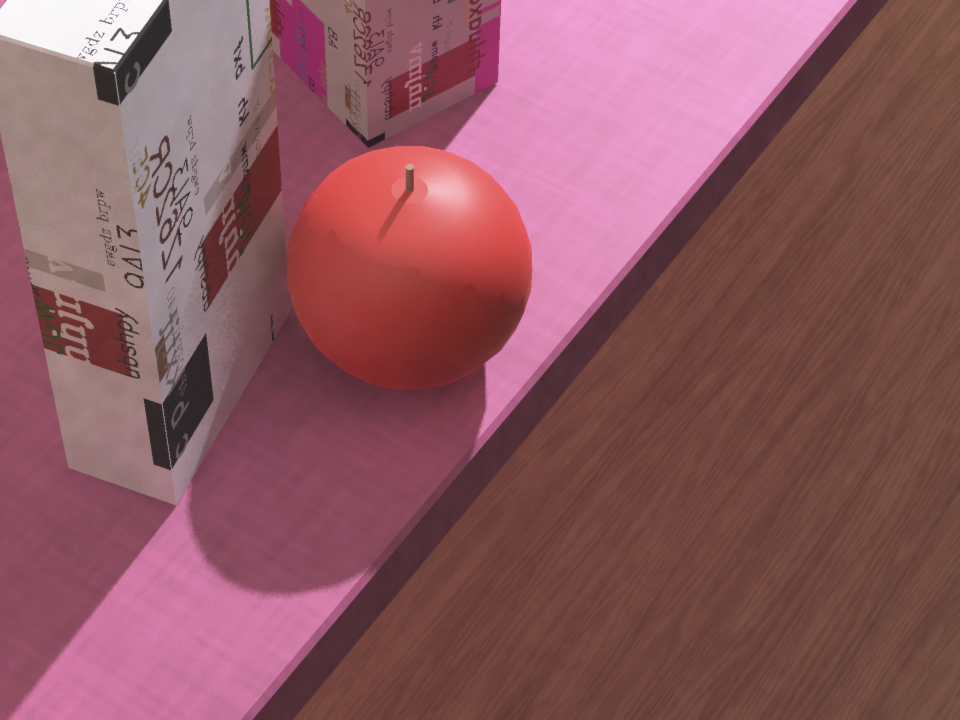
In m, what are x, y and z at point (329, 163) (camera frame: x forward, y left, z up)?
(0.794, 0.053, 0.069)

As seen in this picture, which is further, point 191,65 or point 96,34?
point 191,65

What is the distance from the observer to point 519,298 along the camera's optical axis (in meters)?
0.702

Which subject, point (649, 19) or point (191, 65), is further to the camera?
point (649, 19)

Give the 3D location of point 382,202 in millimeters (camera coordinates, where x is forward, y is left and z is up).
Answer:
(686, 30, 48)

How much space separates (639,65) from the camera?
2.720ft

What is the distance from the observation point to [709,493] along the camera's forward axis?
5.553 feet

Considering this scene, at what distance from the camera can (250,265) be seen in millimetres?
697

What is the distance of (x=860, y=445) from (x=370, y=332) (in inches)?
42.93

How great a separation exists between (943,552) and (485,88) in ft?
3.094

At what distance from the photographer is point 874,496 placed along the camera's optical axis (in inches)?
66.70

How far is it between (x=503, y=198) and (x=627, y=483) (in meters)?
1.008

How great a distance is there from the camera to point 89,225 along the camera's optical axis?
60.7cm

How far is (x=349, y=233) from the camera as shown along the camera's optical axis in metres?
0.684

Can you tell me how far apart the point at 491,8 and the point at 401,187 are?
12.6cm

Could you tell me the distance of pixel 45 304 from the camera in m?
0.644

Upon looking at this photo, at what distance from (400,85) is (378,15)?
3.9cm

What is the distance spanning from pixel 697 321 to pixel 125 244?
122.1 cm

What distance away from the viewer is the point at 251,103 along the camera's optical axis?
25.73 inches

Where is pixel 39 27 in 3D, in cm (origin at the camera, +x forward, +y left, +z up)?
(56.4, 11.1, 8.3)

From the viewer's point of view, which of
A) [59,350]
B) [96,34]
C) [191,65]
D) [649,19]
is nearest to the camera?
[96,34]

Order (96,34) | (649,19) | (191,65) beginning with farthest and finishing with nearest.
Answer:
1. (649,19)
2. (191,65)
3. (96,34)
